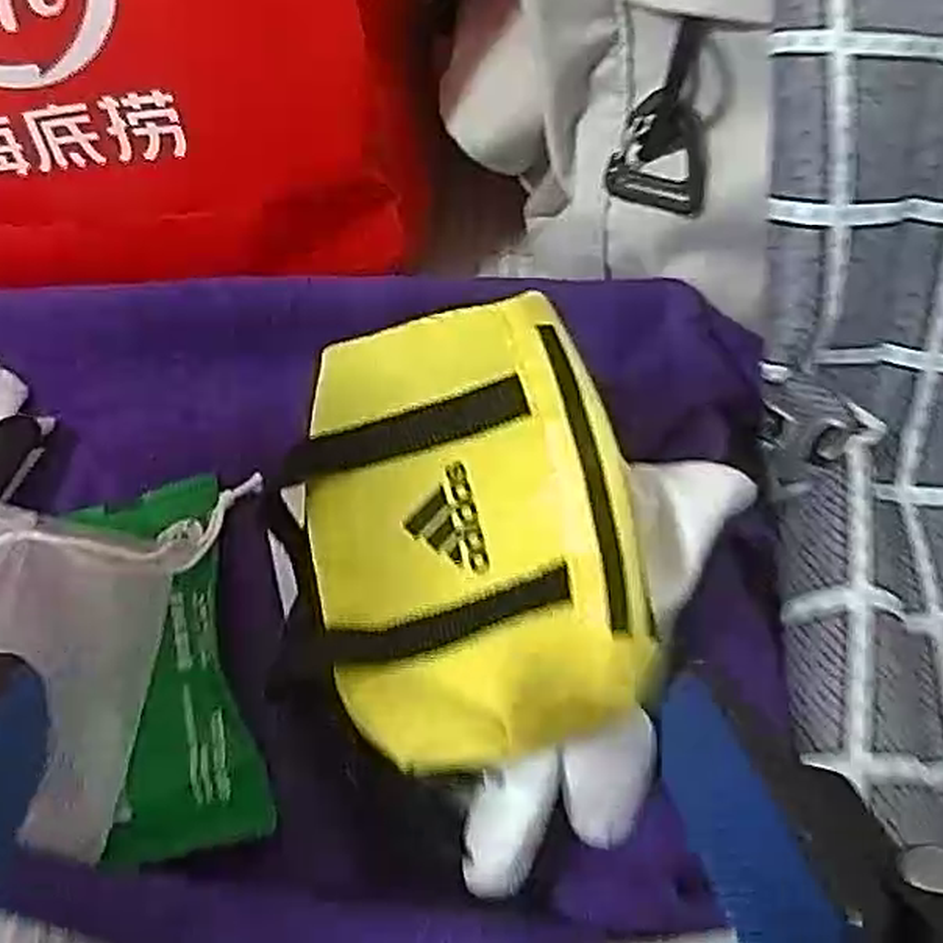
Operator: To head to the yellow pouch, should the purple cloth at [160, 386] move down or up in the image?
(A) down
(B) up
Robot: A
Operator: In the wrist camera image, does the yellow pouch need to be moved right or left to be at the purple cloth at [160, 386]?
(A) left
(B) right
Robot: A
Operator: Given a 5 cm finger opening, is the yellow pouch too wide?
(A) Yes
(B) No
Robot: A
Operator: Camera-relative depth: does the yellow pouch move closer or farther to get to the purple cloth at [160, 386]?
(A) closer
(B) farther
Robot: B
